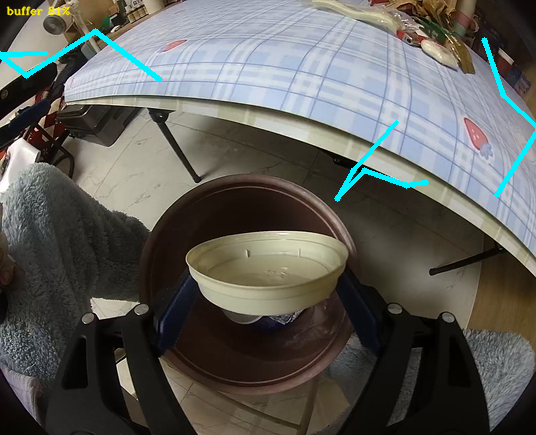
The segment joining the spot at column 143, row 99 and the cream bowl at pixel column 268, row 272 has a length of 7.2in.
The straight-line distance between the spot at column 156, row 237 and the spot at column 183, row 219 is 1.7in.
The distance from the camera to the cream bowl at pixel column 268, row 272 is 4.7in.
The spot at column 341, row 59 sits 3.8in from the camera.
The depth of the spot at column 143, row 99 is 5.5in.
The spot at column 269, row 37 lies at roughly 4.4in from the camera.
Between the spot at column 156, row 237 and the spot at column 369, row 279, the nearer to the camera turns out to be the spot at column 156, row 237.
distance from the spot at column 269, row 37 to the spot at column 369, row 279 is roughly 22.7in
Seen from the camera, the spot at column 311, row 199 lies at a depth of 9.1in.
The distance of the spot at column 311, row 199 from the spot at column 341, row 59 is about 6.2in.
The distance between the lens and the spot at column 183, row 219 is 10.0in.
